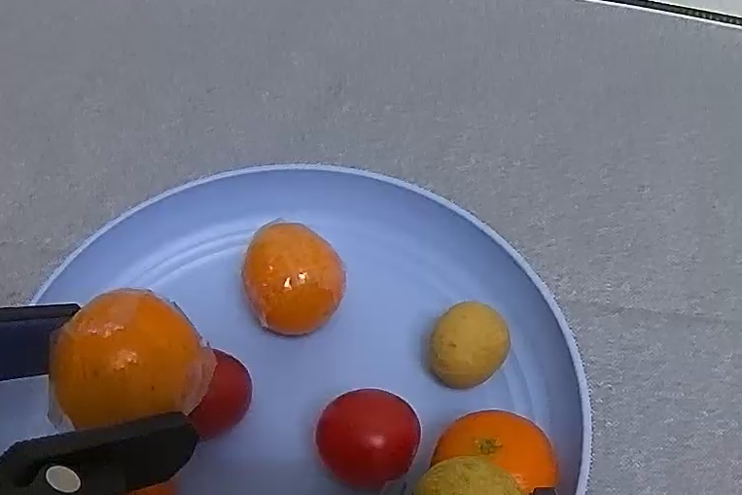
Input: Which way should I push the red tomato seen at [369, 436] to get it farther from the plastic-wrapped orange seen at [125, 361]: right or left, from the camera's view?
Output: right
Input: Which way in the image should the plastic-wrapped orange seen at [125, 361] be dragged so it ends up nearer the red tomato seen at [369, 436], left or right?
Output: right
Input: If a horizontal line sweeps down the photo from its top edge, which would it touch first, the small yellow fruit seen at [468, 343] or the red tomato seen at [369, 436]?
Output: the small yellow fruit
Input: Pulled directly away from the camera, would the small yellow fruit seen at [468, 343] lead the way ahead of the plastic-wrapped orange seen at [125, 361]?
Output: yes
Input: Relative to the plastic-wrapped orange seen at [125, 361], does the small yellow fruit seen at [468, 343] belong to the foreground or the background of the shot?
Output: the background
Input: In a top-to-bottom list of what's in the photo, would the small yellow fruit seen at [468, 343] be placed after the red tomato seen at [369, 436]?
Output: no
